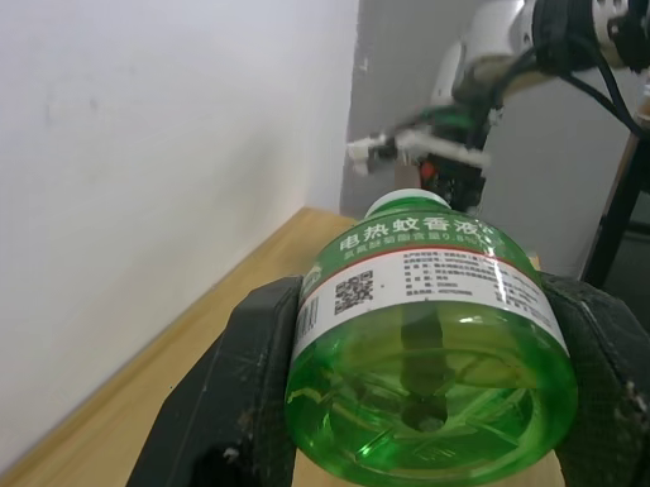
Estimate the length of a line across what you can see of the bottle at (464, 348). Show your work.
True span ≈ 3.9 cm
Edge pixels: (297, 323), (569, 365)
Apparent span = sqrt((569 - 297)^2 + (365 - 323)^2) = 275 px
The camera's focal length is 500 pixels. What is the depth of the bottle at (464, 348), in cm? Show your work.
Distance = focal length * true span / apparent span = 500 * 3.9 / 275 = 7.1 cm
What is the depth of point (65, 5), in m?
0.246
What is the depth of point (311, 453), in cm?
7.6
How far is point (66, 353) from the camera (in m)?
0.285
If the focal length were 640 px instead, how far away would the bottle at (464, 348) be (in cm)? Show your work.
Distance = focal length * true span / apparent span = 640 * 3.9 / 275 = 9.1 cm
